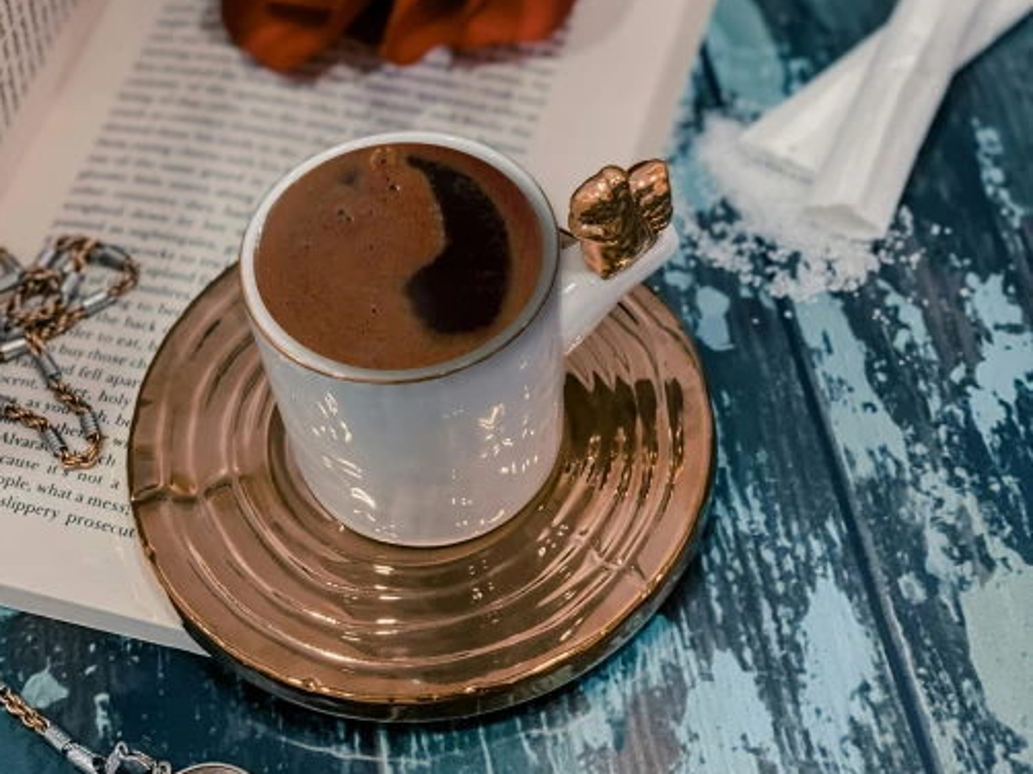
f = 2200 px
**Question:** How wide is the copper saucer where the fingers would close on it?
**Answer:** roughly 0.116 meters

**Question:** What is the true 3D distance from the white coffee cup near (443,408) to the copper saucer near (416,597)?
**Answer:** roughly 0.056 meters

